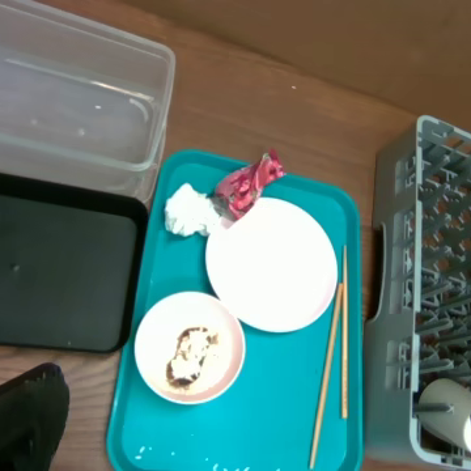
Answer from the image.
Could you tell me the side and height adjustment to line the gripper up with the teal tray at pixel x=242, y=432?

Left: 3.4 cm, down: 34.9 cm

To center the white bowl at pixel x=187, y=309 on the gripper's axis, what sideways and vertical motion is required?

Left: 9.8 cm, down: 21.9 cm

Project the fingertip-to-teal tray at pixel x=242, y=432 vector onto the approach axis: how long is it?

27.2 cm

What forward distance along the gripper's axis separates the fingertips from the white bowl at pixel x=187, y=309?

33.3 cm

